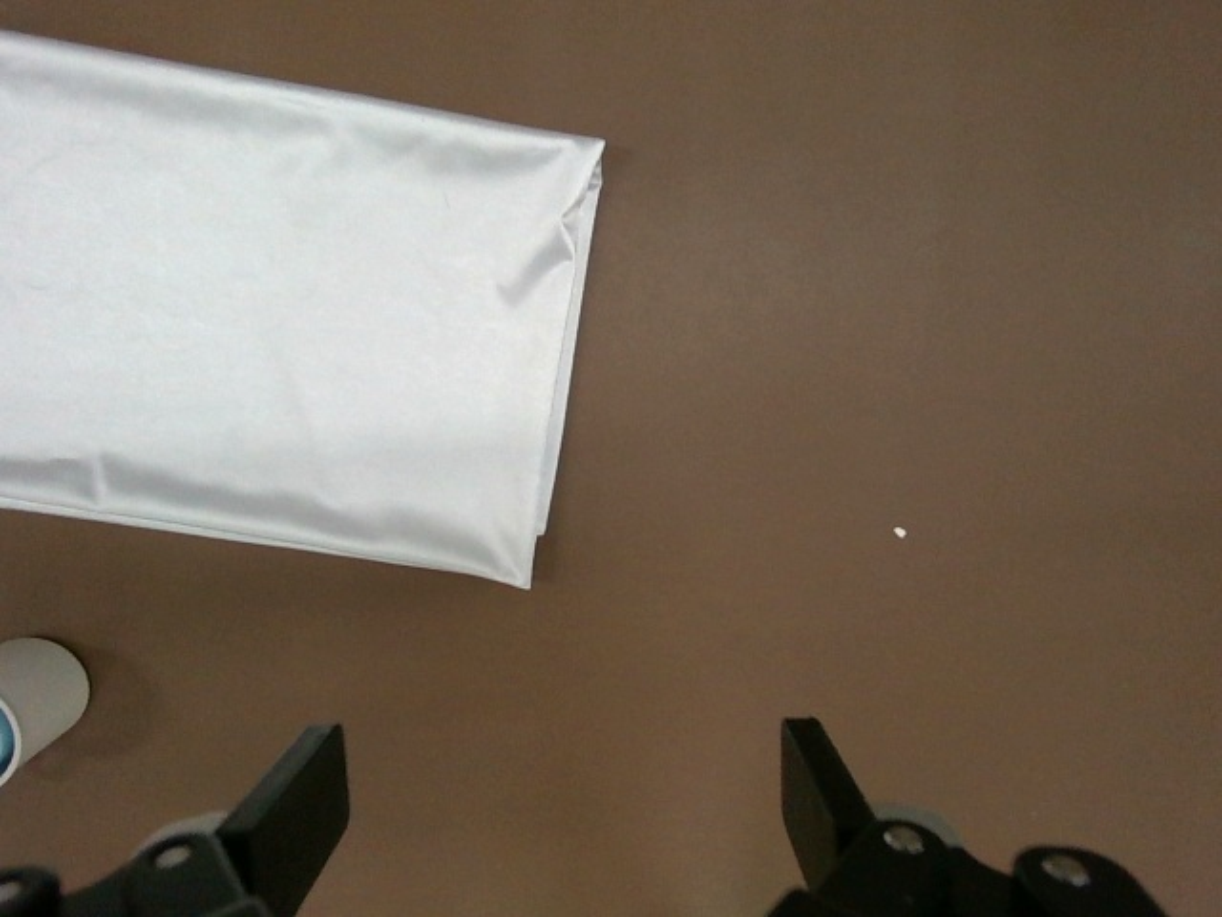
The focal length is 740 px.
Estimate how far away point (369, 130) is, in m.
0.547
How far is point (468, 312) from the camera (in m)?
0.570
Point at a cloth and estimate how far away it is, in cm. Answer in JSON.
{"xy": [291, 304], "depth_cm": 56.7}
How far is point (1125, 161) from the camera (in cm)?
57.0
